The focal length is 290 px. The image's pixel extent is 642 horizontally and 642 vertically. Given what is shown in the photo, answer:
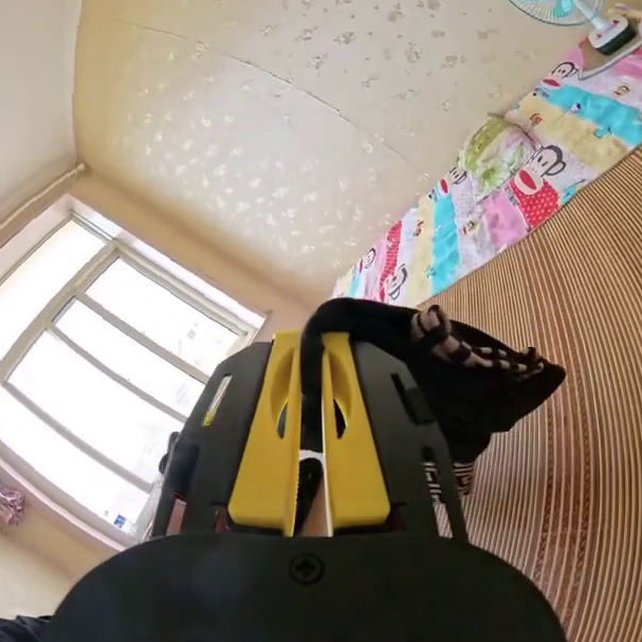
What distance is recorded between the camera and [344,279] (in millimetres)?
2277

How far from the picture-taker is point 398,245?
1634mm

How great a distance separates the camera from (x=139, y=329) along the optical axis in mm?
2285

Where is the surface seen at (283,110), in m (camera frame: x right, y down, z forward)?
(-0.209, -1.281, 1.539)

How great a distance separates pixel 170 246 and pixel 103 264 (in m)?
0.726

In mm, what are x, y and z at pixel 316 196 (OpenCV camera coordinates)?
(-23, -858, 1941)

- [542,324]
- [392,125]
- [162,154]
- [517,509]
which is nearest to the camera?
[517,509]

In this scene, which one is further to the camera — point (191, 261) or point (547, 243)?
point (191, 261)

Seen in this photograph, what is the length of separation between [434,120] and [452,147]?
181 millimetres

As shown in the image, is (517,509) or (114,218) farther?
(114,218)

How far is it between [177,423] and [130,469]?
1.714ft

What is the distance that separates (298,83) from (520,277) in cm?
156.4

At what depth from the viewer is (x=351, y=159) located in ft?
5.458

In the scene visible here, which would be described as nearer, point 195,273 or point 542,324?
point 542,324

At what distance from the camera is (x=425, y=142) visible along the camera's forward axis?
143.6cm

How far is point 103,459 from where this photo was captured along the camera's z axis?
5.565ft

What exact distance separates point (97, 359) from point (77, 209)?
63.13 inches

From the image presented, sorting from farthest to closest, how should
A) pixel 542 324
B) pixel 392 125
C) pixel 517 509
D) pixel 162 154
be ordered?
pixel 162 154 → pixel 392 125 → pixel 542 324 → pixel 517 509

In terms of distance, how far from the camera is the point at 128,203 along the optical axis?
7.883ft

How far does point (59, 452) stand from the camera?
1.555 meters

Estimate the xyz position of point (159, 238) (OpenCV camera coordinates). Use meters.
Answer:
(-1.476, -0.778, 2.420)

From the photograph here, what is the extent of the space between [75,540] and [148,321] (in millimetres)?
1911

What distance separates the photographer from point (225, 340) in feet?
8.597
